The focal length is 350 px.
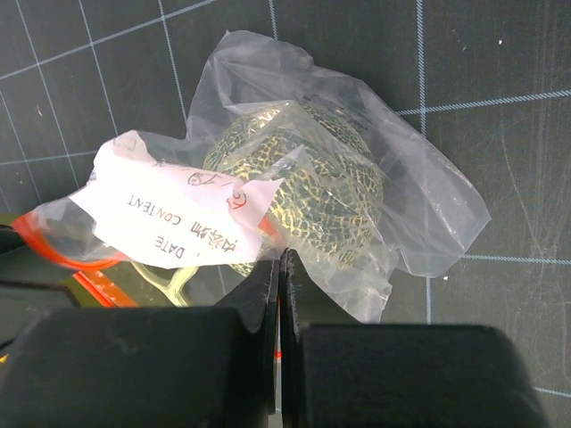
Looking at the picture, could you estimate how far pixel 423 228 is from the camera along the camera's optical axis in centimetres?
26.4

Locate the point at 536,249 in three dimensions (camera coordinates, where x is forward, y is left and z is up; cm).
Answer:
(23.4, -16.9, -2.4)

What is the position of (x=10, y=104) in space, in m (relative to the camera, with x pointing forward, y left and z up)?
(0.459, 0.367, 0.145)

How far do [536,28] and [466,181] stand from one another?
0.095 m

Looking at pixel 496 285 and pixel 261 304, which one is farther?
pixel 496 285

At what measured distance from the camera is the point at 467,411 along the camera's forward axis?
0.030 m

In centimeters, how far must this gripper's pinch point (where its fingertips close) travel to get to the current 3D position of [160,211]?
5.2

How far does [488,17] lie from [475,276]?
6.84 inches

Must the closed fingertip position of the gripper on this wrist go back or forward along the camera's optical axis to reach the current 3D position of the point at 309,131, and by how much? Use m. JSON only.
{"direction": "forward", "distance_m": 0.055}

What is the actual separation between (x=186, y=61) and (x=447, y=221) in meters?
0.259

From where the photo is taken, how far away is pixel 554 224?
0.225 meters

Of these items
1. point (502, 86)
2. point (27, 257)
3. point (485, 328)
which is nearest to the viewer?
point (485, 328)

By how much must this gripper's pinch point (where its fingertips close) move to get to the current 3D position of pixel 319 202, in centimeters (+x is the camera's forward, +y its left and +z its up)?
(3.0, -2.0, 2.4)

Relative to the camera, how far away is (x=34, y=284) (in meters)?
0.147

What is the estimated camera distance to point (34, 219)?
0.606 ft

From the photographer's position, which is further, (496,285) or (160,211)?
(496,285)

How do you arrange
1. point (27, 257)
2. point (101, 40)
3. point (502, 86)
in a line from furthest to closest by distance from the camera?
point (101, 40) > point (502, 86) > point (27, 257)

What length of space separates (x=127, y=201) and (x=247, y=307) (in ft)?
0.261

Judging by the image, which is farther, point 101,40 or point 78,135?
point 78,135

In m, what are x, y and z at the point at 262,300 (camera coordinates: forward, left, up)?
(0.088, 0.006, -0.022)

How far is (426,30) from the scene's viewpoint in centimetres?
22.1

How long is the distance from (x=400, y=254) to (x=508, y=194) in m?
0.088

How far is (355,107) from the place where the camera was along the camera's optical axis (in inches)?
10.07

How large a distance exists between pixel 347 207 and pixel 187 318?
0.165 m

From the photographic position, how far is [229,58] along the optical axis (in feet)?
0.947

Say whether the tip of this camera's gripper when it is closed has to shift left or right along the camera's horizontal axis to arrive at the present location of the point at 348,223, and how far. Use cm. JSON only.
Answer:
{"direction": "right", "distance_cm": 3.7}

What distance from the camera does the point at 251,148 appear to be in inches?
7.78
